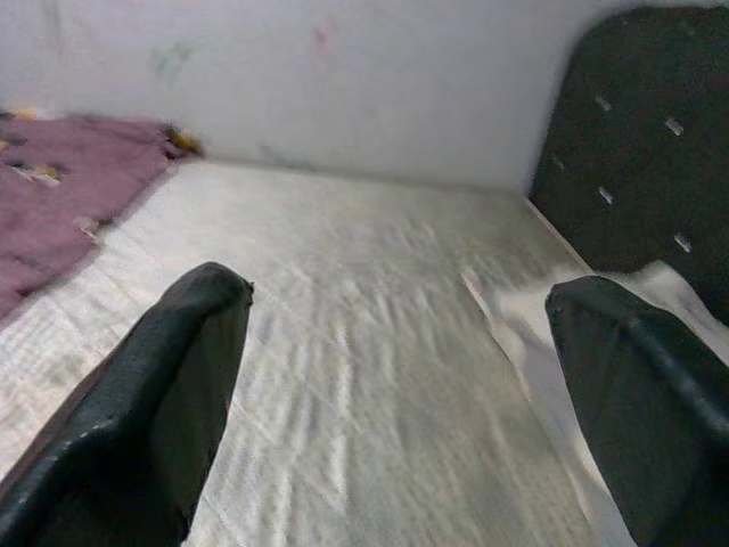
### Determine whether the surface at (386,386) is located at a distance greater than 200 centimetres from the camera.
nope

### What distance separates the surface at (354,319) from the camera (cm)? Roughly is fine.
Maybe 82 centimetres.

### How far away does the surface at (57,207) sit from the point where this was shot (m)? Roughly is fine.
Close to 0.99 metres.

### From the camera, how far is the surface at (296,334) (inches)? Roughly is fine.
It's 30 inches away.

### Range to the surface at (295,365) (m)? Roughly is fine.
Somewhere near 0.70 metres.

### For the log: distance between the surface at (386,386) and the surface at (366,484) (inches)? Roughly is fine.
They're about 7 inches apart.

